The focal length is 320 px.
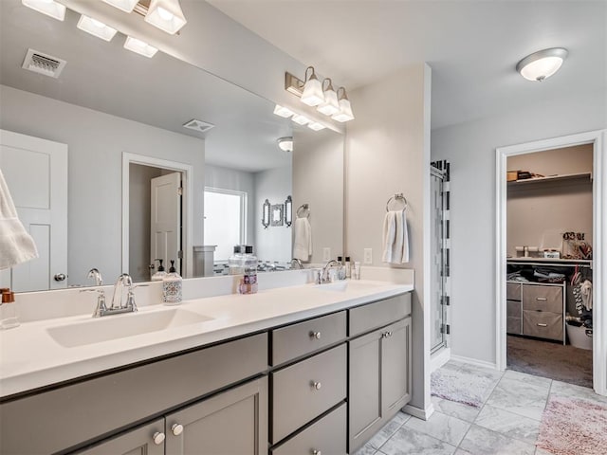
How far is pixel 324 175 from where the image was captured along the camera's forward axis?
248 centimetres

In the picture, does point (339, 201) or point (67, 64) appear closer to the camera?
point (67, 64)

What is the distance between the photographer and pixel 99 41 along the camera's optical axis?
133 cm

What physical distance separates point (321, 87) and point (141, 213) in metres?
1.45

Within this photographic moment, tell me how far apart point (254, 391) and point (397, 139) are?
1866 mm

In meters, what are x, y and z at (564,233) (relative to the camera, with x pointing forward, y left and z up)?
(3.96, -3.20, -0.08)

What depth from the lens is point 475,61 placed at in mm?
2180

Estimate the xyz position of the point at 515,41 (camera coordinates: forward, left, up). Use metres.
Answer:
(1.96, -1.28, 1.13)

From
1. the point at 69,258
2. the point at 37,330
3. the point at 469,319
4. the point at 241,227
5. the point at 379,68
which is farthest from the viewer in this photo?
the point at 469,319

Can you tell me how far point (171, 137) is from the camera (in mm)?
1591

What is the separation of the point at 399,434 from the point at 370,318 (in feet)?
2.64

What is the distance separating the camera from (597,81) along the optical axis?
240 cm

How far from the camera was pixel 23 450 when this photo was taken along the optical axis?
2.33ft

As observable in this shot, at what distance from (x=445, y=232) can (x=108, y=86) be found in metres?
3.02

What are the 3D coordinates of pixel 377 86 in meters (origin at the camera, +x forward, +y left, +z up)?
(2.44, -0.56, 1.06)

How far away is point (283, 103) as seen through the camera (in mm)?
2104

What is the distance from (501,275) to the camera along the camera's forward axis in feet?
9.73

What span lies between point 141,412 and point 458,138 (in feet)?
11.2

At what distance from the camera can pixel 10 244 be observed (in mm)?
824

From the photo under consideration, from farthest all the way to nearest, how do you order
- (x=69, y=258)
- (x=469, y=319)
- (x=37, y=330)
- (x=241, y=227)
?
1. (x=469, y=319)
2. (x=241, y=227)
3. (x=69, y=258)
4. (x=37, y=330)

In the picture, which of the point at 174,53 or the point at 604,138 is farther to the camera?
the point at 604,138

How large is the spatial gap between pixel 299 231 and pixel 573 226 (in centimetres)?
367

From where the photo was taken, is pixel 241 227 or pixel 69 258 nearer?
pixel 69 258
